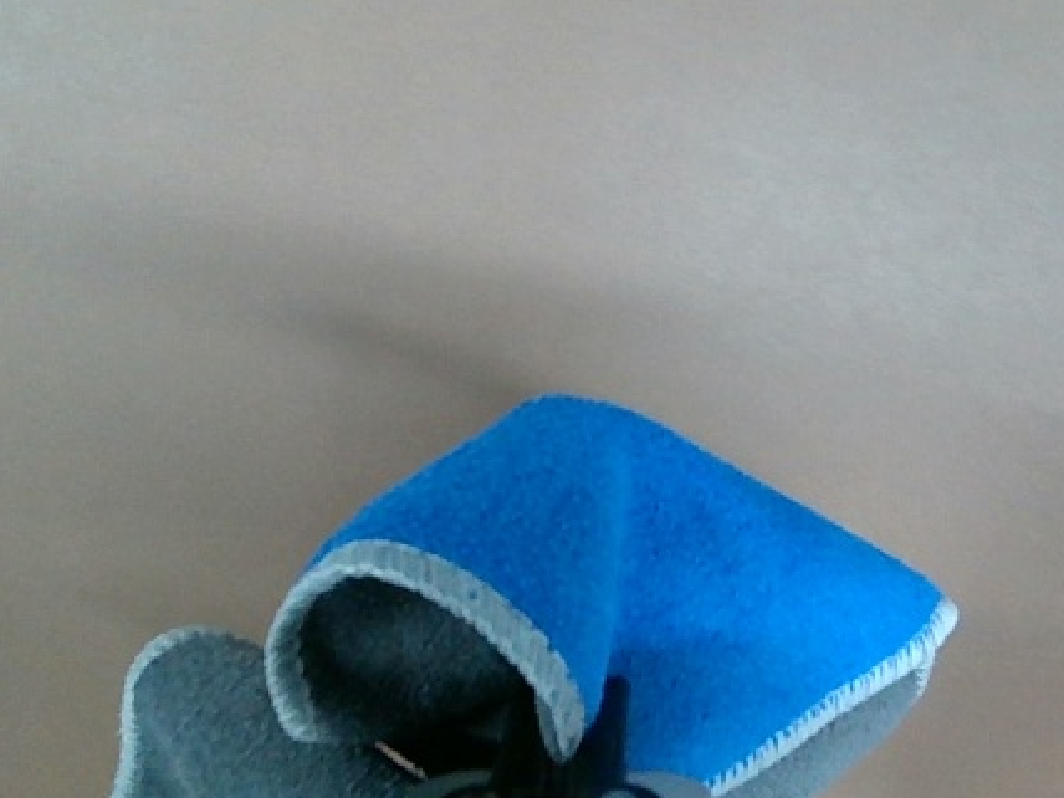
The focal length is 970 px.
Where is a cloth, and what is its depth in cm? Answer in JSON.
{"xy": [573, 550], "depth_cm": 15.6}
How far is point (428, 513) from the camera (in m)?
0.15
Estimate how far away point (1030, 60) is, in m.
0.39
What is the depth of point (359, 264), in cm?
40.6
